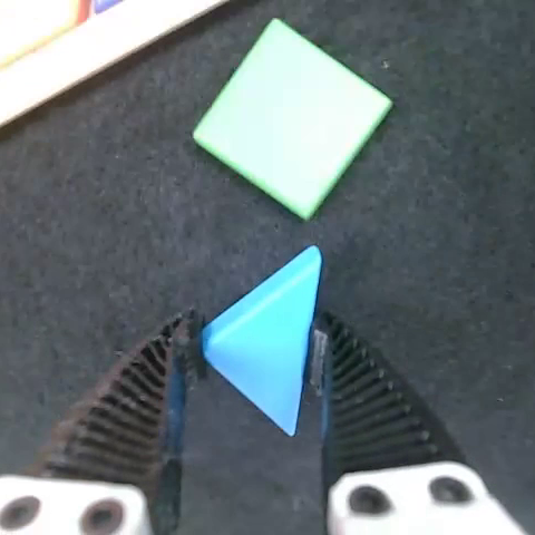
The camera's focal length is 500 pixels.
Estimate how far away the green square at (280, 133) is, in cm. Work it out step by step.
Actual size ≈ 4.1 cm
Opposite edges: (249, 178), (333, 60)
Apparent size = √((333 - 249)² + (178 - 60)²) = 145 px
Depth = focal length · actual size / apparent size = 500 · 4.1 / 145 = 14.1 cm
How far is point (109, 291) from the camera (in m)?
0.17
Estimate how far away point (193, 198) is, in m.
0.16
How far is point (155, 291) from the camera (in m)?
0.17
